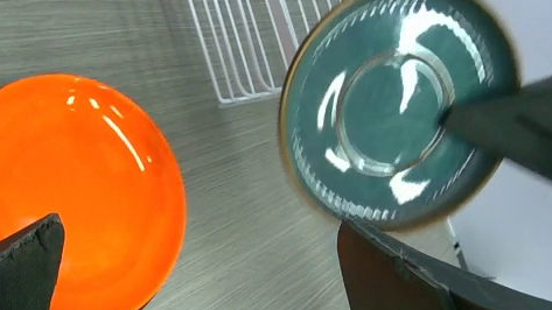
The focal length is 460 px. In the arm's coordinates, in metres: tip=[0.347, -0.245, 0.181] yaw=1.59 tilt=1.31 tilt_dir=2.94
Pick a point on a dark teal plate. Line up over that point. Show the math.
Dark teal plate: pixel (412, 48)
Going straight down, the gripper lands at: (29, 277)
Gap right in the picture ≈ 0.122 m
Gap up in the picture ≈ 0.111 m
Picture right, in the arm's axes = (cos(yaw), sin(yaw)) = (cos(1.59), sin(1.59)) = (-0.019, 1.000)
Picture up, in the arm's axes = (-sin(yaw), cos(yaw)) = (-1.000, -0.019)
Move = gap right * picture right + gap up * picture up = 0.122 * (-0.019, 1.000) + 0.111 * (-1.000, -0.019) = (-0.113, 0.120) m
Goal = tip + move = (0.347, -0.245) + (-0.113, 0.120) = (0.234, -0.125) m
Distance to move = sqrt((-0.113)^2 + 0.120^2) = 0.165 m
Lined up before the move (within 0.02 m)? 0.165 >= 0.02, so no
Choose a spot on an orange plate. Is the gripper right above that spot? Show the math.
Orange plate: pixel (54, 143)
Going straight down, the gripper lands at: (29, 277)
Gap right in the picture ≈ -0.002 m
Gap up in the picture ≈ 0.078 m
Picture right, in the arm's axes = (cos(yaw), sin(yaw)) = (cos(1.59), sin(1.59)) = (-0.019, 1.000)
Picture up, in the arm's axes = (-sin(yaw), cos(yaw)) = (-1.000, -0.019)
Move = gap right * picture right + gap up * picture up = -0.002 * (-0.019, 1.000) + 0.078 * (-1.000, -0.019) = (-0.078, -0.003) m
Goal = tip + move = (0.347, -0.245) + (-0.078, -0.003) = (0.269, -0.248) m
Distance to move = sqrt((-0.078)^2 + (-0.003)^2) = 0.078 m
Lined up (within 0.02 m)? 0.078 >= 0.02, so no
